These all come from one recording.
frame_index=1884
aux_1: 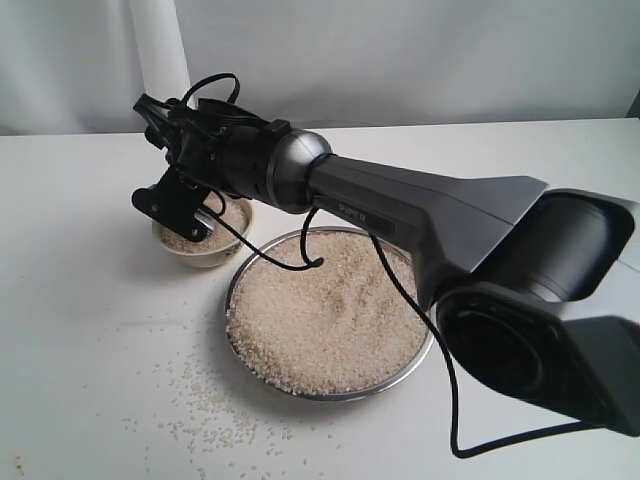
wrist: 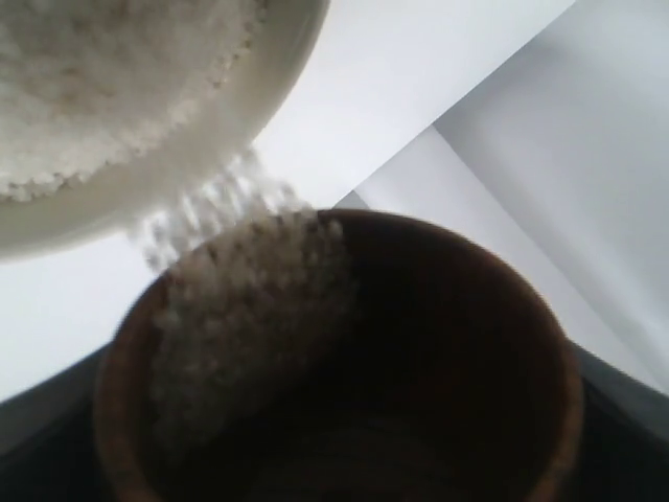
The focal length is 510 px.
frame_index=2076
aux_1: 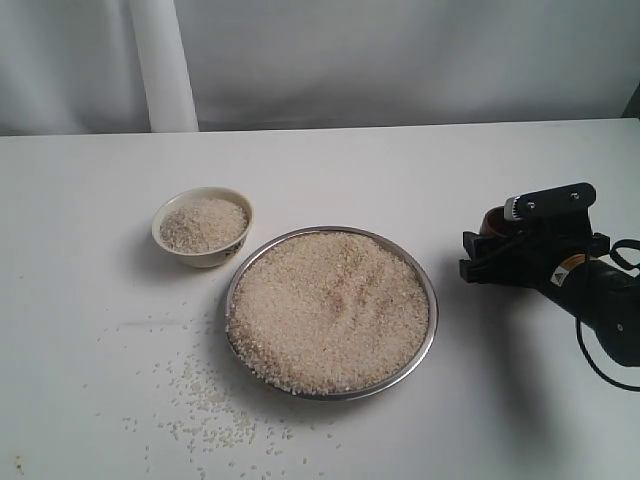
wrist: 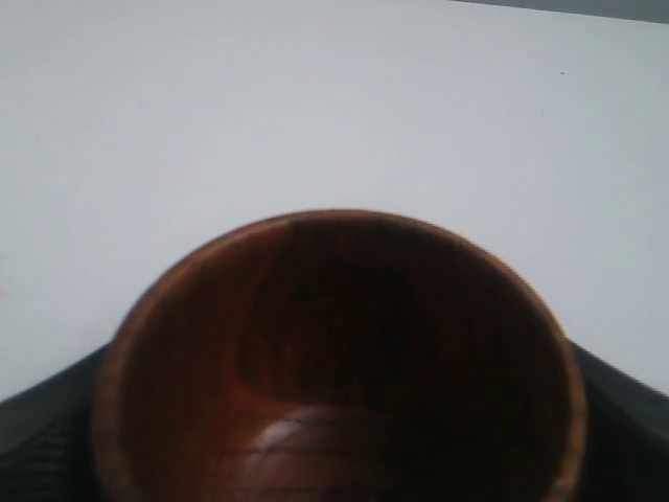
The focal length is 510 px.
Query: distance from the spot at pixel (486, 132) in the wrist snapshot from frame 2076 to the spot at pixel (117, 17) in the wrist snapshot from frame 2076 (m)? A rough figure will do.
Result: ~0.24 metres.
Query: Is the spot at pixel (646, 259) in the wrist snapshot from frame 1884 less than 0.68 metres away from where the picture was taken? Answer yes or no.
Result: Yes.
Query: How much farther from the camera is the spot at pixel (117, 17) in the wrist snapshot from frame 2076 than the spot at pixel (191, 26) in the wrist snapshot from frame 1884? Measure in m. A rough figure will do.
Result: 0.19 metres.
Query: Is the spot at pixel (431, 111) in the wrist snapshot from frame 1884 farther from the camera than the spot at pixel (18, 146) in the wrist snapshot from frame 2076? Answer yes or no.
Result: Yes.
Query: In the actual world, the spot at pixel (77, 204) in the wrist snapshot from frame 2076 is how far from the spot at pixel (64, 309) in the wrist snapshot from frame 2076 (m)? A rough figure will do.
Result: ~0.05 metres.
